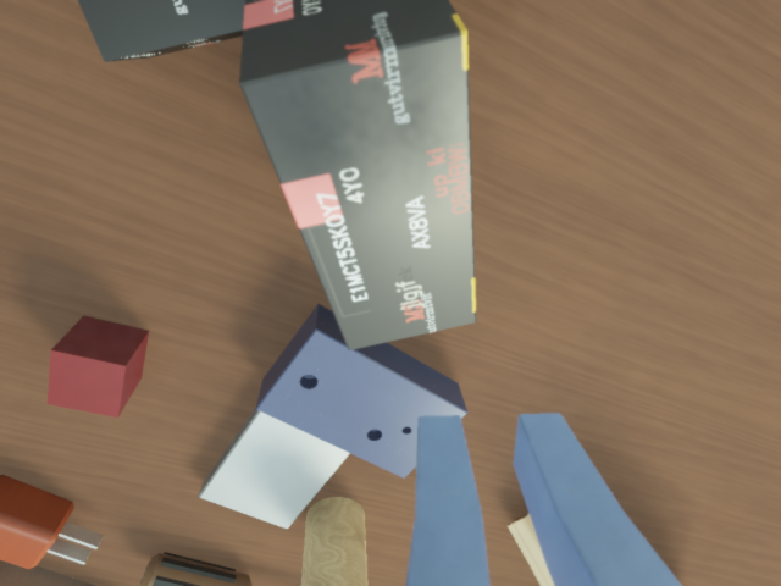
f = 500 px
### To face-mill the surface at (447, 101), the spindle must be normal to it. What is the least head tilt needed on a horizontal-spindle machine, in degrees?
67

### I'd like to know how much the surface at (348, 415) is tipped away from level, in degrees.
0

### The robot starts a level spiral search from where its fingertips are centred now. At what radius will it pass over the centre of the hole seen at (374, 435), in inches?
2.9

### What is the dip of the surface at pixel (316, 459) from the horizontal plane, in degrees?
0

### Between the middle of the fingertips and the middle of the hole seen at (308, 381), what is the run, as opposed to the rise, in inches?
2.4

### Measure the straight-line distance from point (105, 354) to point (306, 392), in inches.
2.8

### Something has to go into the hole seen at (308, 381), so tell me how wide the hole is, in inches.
0.3

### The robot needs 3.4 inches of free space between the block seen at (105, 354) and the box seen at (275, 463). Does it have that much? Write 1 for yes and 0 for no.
0

